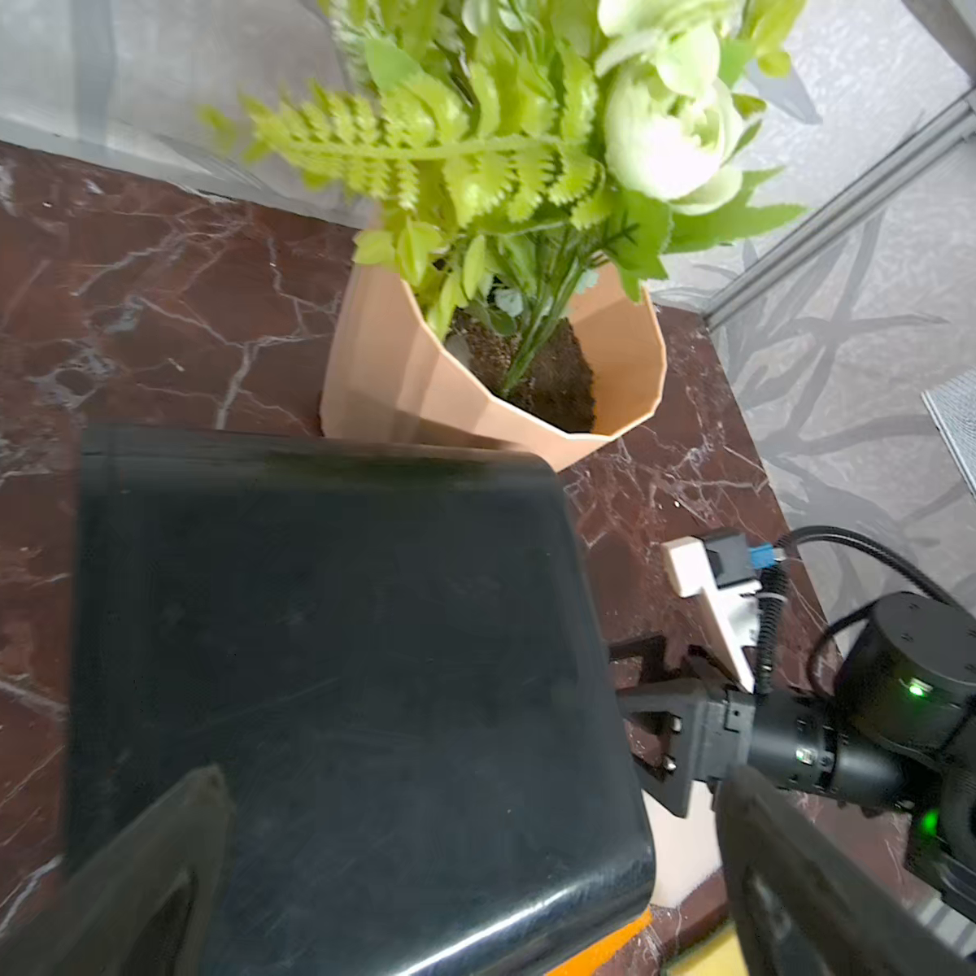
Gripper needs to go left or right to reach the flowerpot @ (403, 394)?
I'd say left.

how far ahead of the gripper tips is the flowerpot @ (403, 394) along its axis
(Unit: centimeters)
21.7 centimetres or so.

